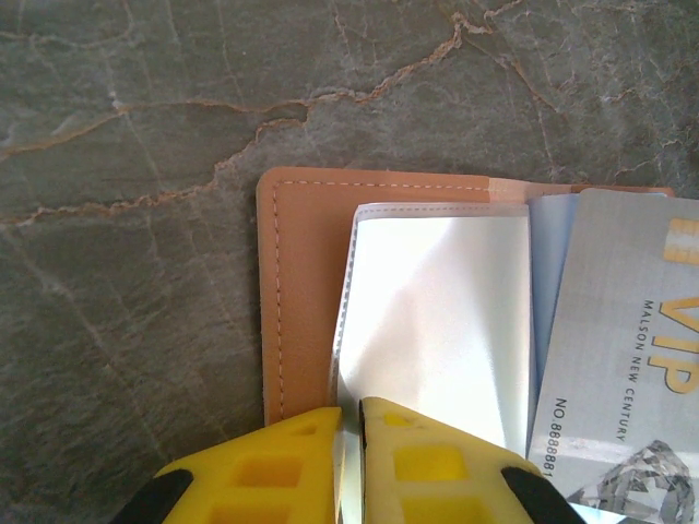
I need the gripper to get away from the leather at pixel [299, 284]. In the image, should it go down or up?
down
Does forward motion of 0.83 inches put the gripper's fingertips on the far side of the point level with the leather at pixel [299, 284]?
yes
The silver VIP credit card at pixel [624, 350] doesn't move. Which way, right or left, does the leather at pixel [299, 284] need to travel in the image to reach it?
right
